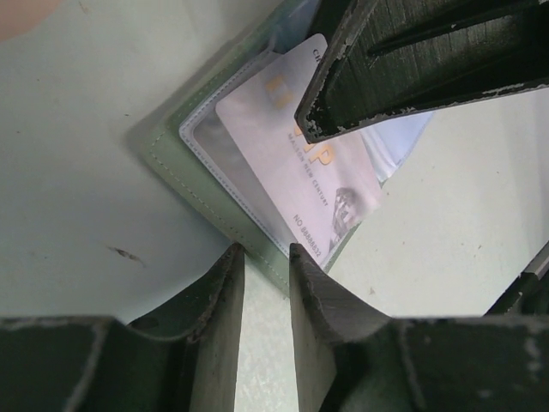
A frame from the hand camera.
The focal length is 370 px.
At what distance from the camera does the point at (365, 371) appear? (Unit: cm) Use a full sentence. The camera is separated from the point at (365, 371) by 4.4 centimetres.
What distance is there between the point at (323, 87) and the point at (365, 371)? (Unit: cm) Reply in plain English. Straight-line distance, the point at (323, 87) to the point at (365, 371): 9.4 centimetres.
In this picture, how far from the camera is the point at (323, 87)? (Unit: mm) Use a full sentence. In this image, the depth of the point at (323, 87) is roughly 117 millimetres.
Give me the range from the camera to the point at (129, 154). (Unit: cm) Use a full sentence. Seen from the camera, the point at (129, 154) lies at a depth of 12.6 centimetres.
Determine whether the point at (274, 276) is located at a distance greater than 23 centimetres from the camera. No
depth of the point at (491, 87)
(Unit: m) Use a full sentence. The range from the camera to the point at (491, 87) is 0.109 metres.
